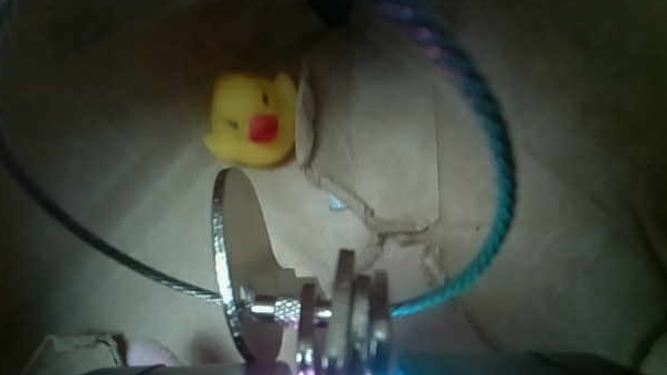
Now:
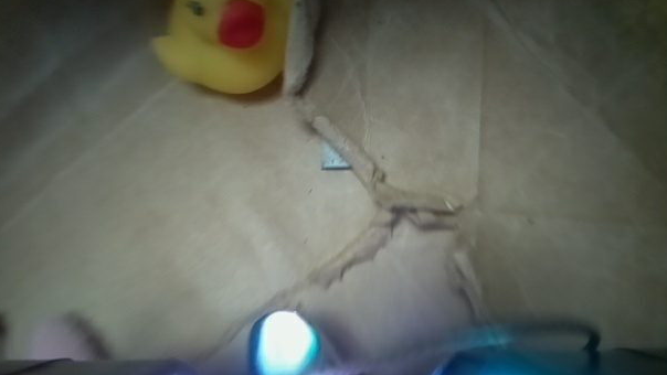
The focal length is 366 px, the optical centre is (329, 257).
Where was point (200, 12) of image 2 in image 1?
[235, 126]
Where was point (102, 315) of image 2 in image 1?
[193, 327]
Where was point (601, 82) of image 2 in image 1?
[523, 122]
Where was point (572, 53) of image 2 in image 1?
[500, 104]
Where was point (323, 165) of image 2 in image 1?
[330, 208]
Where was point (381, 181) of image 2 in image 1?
[371, 216]
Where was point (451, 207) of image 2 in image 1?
[420, 229]
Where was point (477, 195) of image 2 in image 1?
[439, 217]
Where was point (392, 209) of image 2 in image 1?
[379, 235]
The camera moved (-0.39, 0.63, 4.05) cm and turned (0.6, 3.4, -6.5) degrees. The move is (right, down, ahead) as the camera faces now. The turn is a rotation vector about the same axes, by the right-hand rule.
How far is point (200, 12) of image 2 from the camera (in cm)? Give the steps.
In image 1: (235, 126)
Lens distortion: too large to triangulate
Depth ≈ 7.2 cm
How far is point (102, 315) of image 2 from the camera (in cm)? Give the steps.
In image 1: (193, 327)
Lens distortion: too large to triangulate
Depth ≈ 8.6 cm
